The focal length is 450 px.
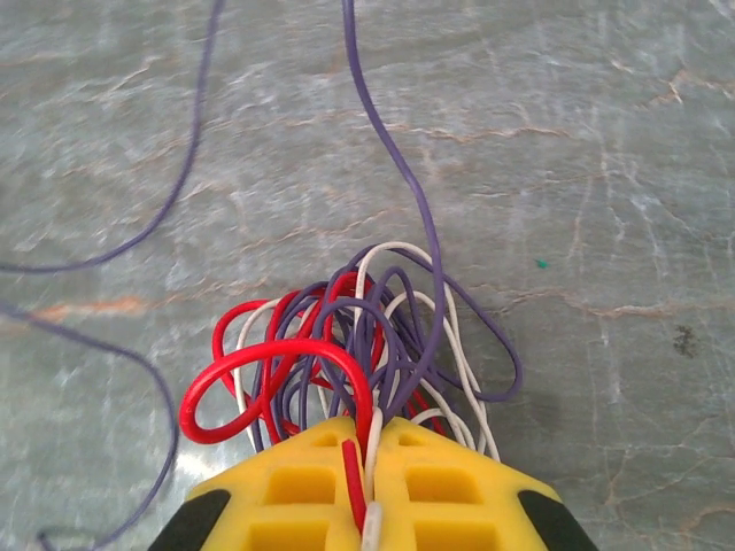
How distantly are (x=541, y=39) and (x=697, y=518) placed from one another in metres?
0.146

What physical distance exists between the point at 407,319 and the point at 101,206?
0.128 meters

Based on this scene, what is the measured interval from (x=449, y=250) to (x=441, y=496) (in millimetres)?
82

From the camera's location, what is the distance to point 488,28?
0.147 m

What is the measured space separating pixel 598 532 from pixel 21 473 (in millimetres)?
198

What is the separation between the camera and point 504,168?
14.0cm

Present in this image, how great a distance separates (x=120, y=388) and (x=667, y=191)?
19.1cm

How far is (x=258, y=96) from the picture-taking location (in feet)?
0.533

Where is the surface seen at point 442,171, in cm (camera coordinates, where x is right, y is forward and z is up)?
(2.3, 14.5, 3.2)

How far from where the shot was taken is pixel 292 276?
5.96 inches

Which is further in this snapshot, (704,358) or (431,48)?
(431,48)

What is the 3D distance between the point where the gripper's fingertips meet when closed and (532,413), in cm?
6.0

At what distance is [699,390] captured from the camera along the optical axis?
122mm

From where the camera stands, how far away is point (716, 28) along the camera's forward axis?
5.18 inches

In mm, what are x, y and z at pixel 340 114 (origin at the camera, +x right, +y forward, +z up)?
(-11, 155, 54)

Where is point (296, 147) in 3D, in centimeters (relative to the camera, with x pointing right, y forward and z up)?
(-2.6, 15.7, 4.3)

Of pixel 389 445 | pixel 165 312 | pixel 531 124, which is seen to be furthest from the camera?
pixel 165 312

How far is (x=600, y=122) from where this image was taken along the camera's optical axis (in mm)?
136

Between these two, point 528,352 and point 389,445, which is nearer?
point 389,445

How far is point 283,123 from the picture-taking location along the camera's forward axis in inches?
6.26

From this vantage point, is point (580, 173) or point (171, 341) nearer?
point (580, 173)

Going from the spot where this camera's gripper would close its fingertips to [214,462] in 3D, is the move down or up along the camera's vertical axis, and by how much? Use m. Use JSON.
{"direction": "down", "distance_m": 0.029}

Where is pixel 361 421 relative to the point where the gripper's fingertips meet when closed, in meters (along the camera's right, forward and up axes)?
(-0.002, -0.013, 0.008)

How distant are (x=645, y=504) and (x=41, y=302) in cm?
21.6

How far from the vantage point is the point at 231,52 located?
167mm

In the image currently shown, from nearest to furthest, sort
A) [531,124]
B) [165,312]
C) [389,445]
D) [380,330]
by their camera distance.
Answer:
[389,445], [380,330], [531,124], [165,312]

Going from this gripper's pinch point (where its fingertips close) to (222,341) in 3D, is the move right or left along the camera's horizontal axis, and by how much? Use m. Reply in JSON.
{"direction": "left", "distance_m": 0.048}
